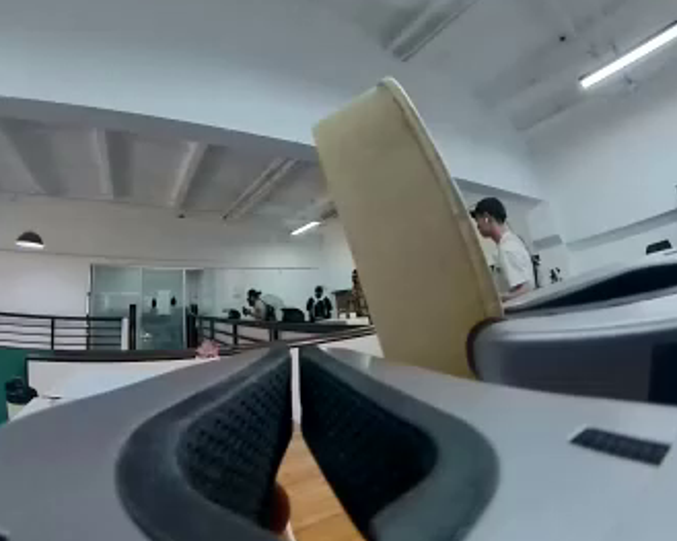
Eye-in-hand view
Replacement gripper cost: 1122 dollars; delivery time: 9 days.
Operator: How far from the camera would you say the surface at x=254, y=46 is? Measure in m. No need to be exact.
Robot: About 1.6 m.
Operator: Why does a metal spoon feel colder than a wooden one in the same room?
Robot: Metal conducts heat away from your hand faster than wood does.
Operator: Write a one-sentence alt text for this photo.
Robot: A wide-angle view past a robotic gripper's jaws into a bright indoor workspace with several people in the background.
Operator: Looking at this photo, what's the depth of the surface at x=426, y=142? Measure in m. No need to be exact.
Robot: Roughly 0.1 m.
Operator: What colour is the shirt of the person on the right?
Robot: The person on the right is wearing a white shirt.
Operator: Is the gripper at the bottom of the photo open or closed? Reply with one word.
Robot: Closed
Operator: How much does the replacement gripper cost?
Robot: 1122 dollars
